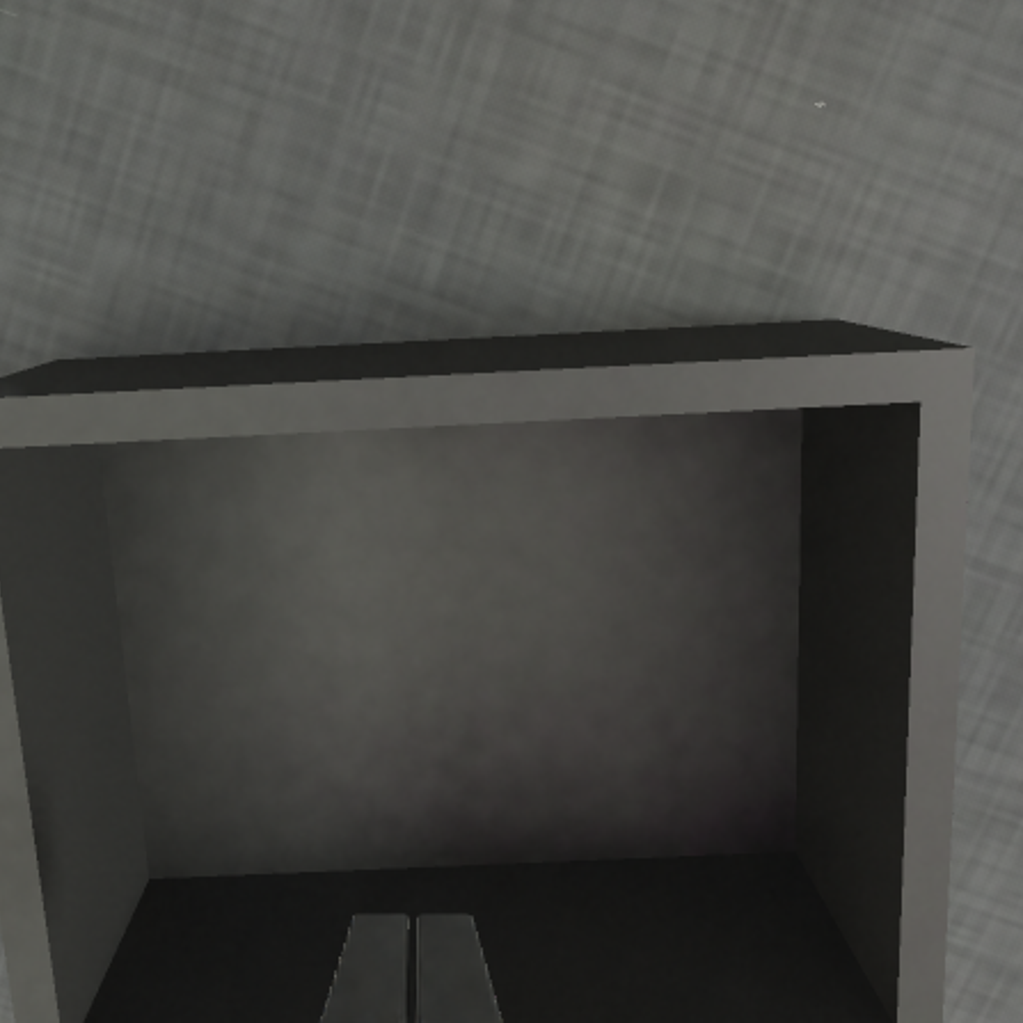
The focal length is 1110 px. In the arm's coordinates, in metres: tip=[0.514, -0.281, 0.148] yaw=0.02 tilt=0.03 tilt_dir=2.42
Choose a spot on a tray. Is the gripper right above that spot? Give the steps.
Tray: pixel (470, 669)
Going straight down, the gripper lands at: (424, 698)
Offset right in the picture ≈ 0.008 m
Offset up in the picture ≈ 0.006 m
Picture right, in the arm's axes = (cos(yaw), sin(yaw)) = (cos(0.02), sin(0.02)) = (1.000, 0.020)
Picture up, in the arm's axes = (-sin(yaw), cos(yaw)) = (-0.020, 1.000)
Move = offset right × picture right + offset up × picture up = 0.008 × (1.000, 0.020) + 0.006 × (-0.020, 1.000) = (0.008, 0.006) m
Target = tip + move = (0.514, -0.281) + (0.008, 0.006) = (0.522, -0.275) m
Length of the move = √(0.008² + 0.006²) = 0.010 m
Lined up (within 0.02 m)? 0.010 < 0.02, so yes
